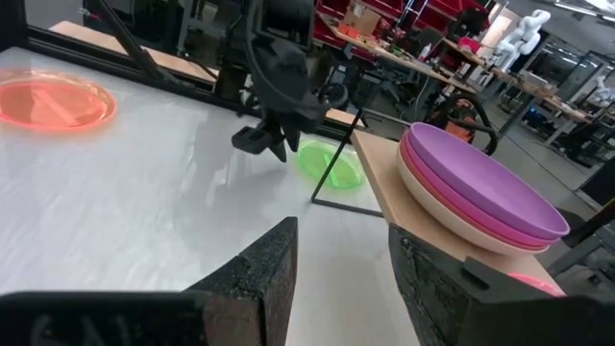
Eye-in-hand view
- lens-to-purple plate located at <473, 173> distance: 38.9 centimetres
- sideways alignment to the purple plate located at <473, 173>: Right 19.5 centimetres
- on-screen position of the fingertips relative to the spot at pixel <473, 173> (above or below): Below
